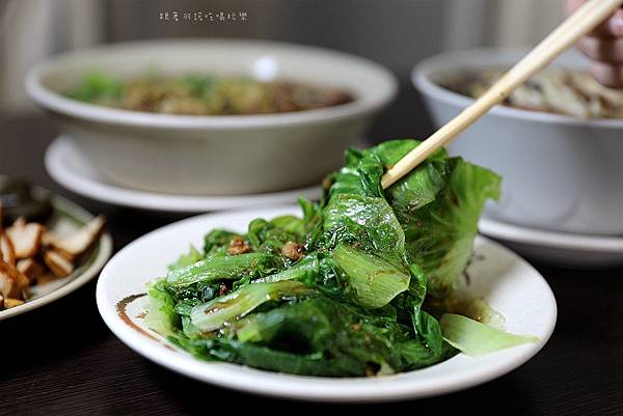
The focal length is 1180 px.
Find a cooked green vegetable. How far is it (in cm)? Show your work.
Pixel: (341, 277)
Opposite edges: (157, 330), (496, 196)
Size in pixels = √((496 - 157)² + (330 - 196)²) = 365 px
True size ≈ 15.6 cm
Distance = focal length × true size / size in pixels = 1180 × 15.6 / 365 = 50.4 cm
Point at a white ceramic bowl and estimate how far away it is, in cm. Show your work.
Pixel: (213, 136)
Opposite edges: (29, 92), (372, 117)
Size in pixels = √((372 - 29)² + (117 - 92)²) = 344 px
True size ≈ 20.1 cm
Distance = focal length × true size / size in pixels = 1180 × 20.1 / 344 = 68.9 cm
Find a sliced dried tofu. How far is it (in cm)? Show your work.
Pixel: (80, 239)
Opposite edges: (60, 253), (105, 221)
Size in pixels = √((105 - 60)² + (253 - 221)²) = 55 px
True size ≈ 2.8 cm
Distance = focal length × true size / size in pixels = 1180 × 2.8 / 55 = 60.1 cm
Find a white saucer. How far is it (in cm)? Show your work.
Pixel: (136, 198)
Opposite edges: (47, 169), (315, 198)
Size in pixels = √((315 - 47)² + (198 - 169)²) = 270 px
True size ≈ 15.8 cm
Distance = focal length × true size / size in pixels = 1180 × 15.8 / 270 = 69.1 cm
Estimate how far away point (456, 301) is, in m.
0.553
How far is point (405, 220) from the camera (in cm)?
52.9
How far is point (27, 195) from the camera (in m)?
0.653
